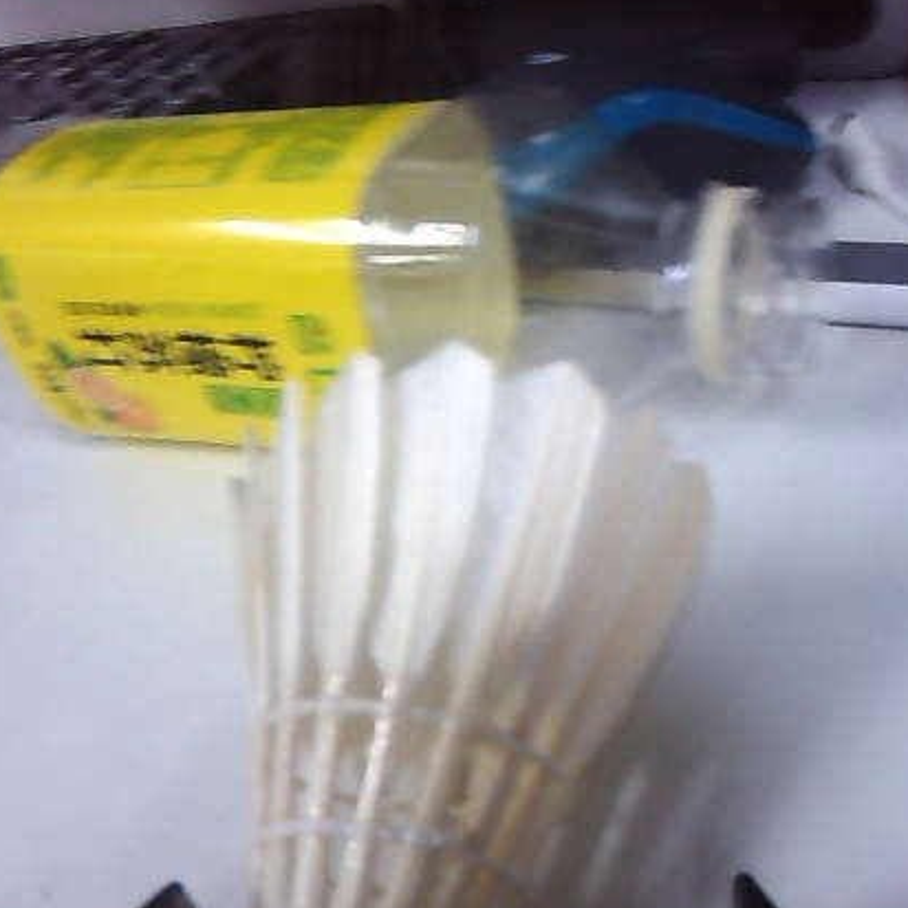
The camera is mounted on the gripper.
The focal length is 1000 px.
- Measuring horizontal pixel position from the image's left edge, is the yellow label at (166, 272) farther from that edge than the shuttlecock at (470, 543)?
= no
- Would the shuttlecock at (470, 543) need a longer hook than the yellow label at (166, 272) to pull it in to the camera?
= no
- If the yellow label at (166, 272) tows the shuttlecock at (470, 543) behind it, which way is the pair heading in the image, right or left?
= left
